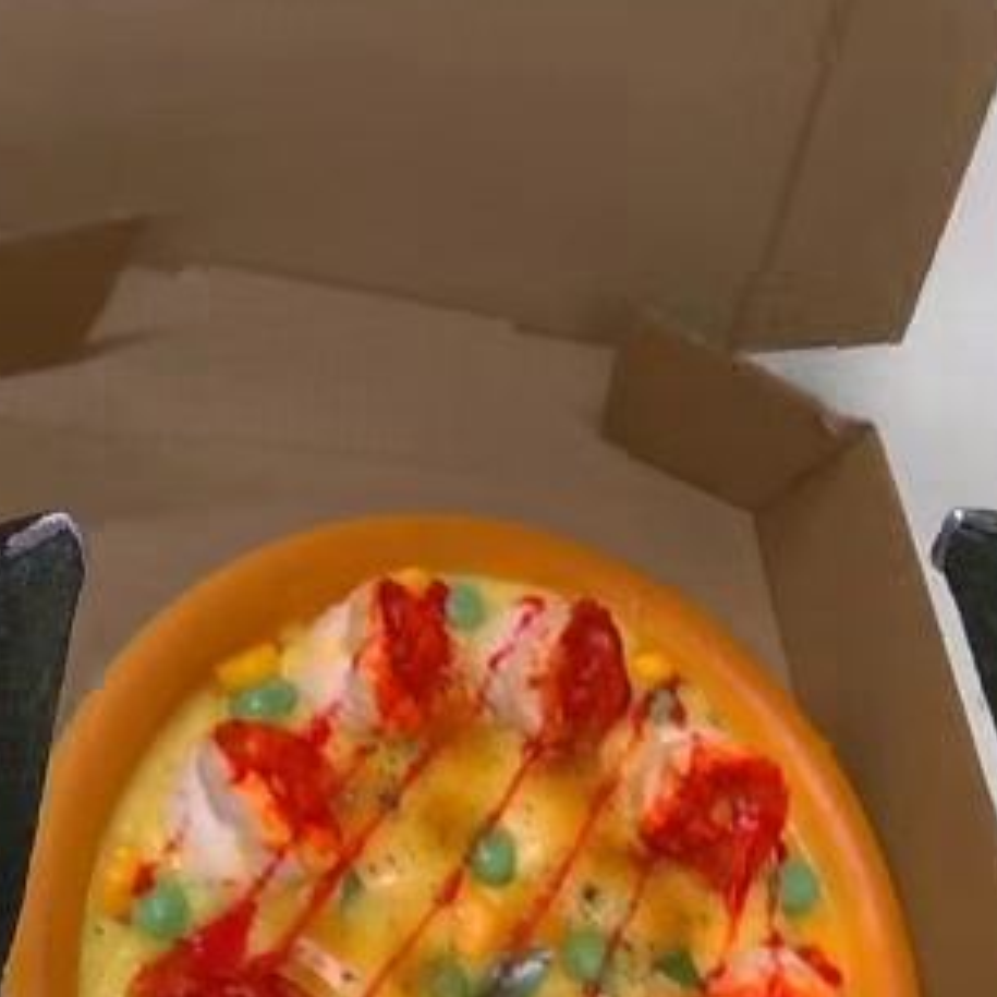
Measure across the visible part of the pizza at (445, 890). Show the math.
Actual span ≈ 14.8 cm
Edge pixels: (89, 890), (887, 890)
Span in pixels = 887 - 89 = 798 px
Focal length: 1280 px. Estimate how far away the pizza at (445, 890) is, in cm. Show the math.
Depth = focal length × actual span / span in pixels = 1280 × 14.8 / 798 = 23.7 cm
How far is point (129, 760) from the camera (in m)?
0.23
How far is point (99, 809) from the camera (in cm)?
21.9
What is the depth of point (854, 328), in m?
0.33
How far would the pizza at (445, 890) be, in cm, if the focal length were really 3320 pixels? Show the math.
Depth = focal length × actual span / span in pixels = 3320 × 14.8 / 798 = 61.6 cm
